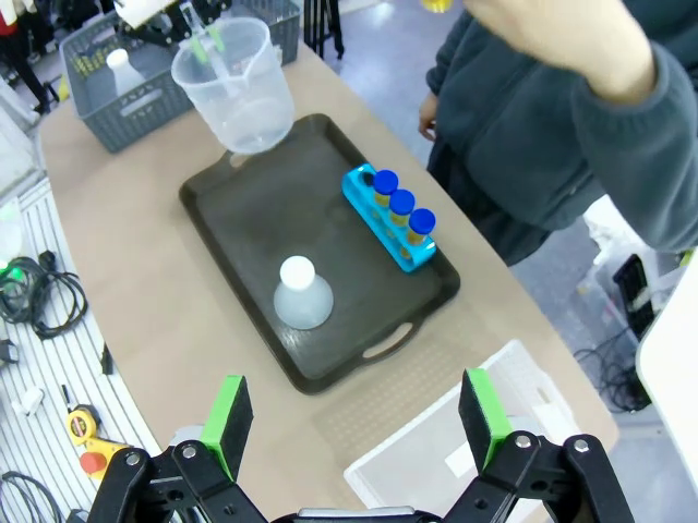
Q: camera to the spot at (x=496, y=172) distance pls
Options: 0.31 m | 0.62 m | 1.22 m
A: 0.62 m
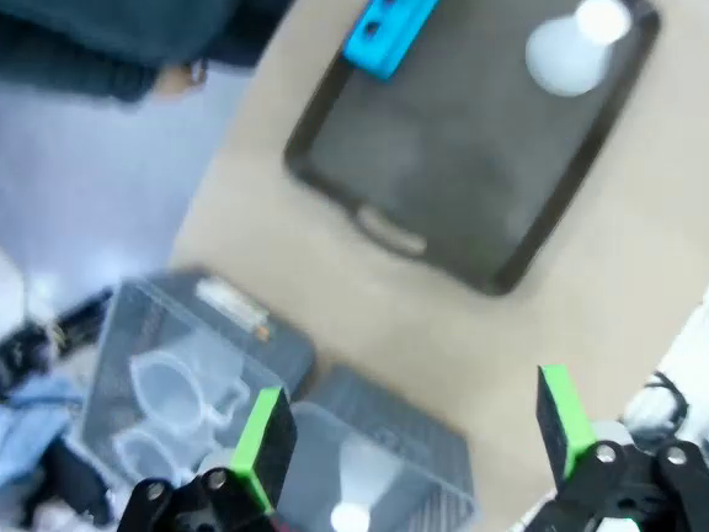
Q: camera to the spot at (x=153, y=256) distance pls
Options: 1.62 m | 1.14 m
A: 1.62 m
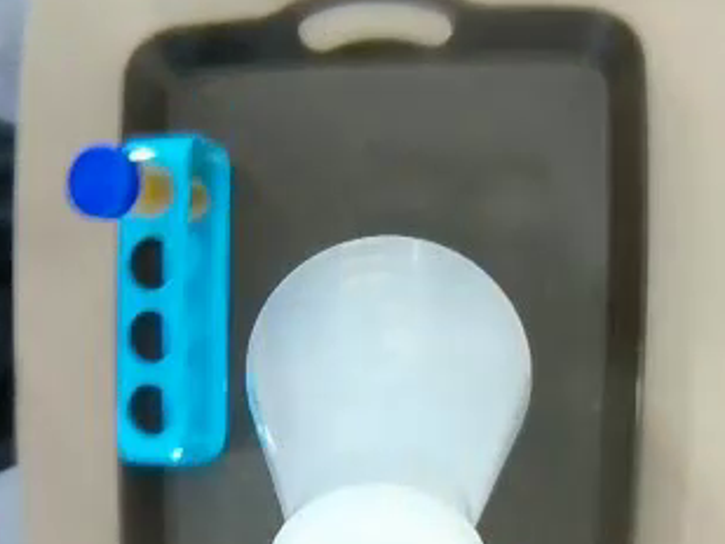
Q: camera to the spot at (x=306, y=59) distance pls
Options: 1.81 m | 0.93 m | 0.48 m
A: 0.48 m
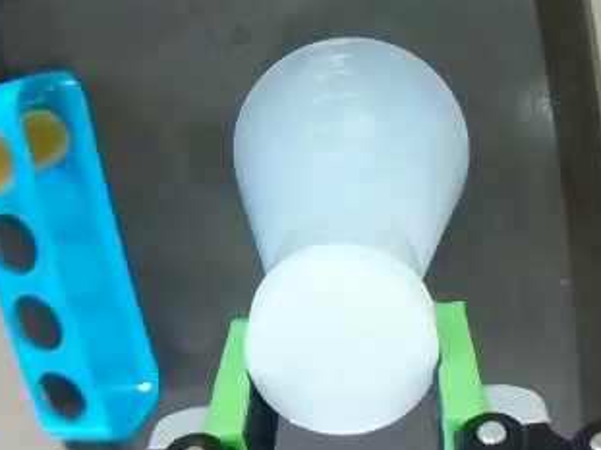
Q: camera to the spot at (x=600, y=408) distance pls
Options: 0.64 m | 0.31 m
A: 0.31 m
